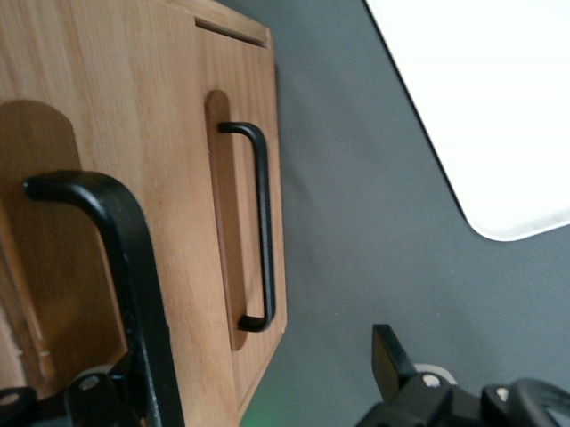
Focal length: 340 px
Q1. What's the camera depth reading for the point at <341, 112>?
A. 1637 millimeters
B. 343 millimeters
C. 749 millimeters
A1. B.

Q2. The point at <177, 100> — depth?
A. 382 millimeters
B. 193 millimeters
A2. B.

Q3. Which of the two, the point at <33, 194> or the point at <268, 406>, is further from the camera?
A. the point at <33, 194>
B. the point at <268, 406>
A3. B.

Q4. At what distance from the camera does the point at <410, 363> appear?
A. 108 millimeters
B. 52 millimeters
A4. A.

Q5. Checking: how far is the point at <444, 111> from my camera right now?
A. 573 millimeters
B. 310 millimeters
C. 168 millimeters
A5. B.

